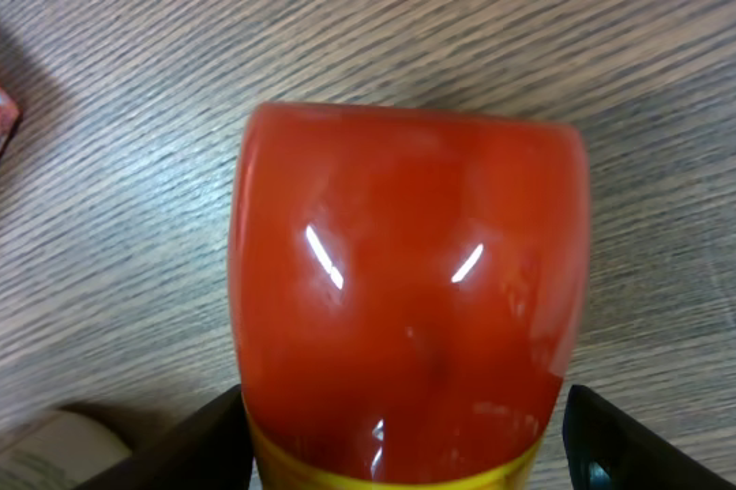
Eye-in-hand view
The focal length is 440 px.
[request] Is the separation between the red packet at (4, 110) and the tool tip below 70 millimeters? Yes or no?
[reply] No.
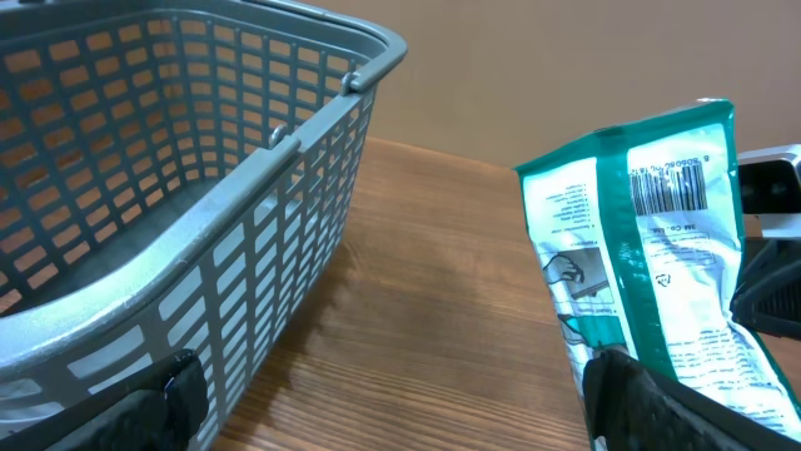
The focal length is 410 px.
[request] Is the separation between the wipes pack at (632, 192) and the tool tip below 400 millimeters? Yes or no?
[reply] Yes.
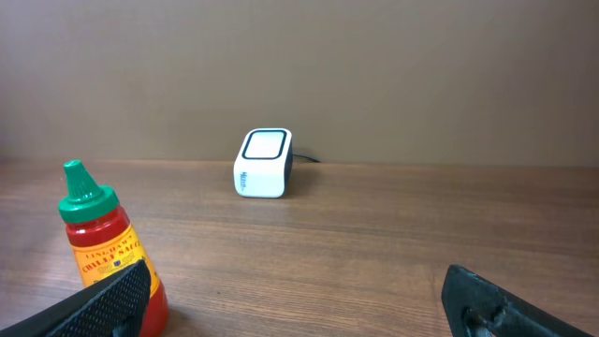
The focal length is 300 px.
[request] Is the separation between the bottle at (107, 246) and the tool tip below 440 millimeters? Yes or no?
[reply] Yes.
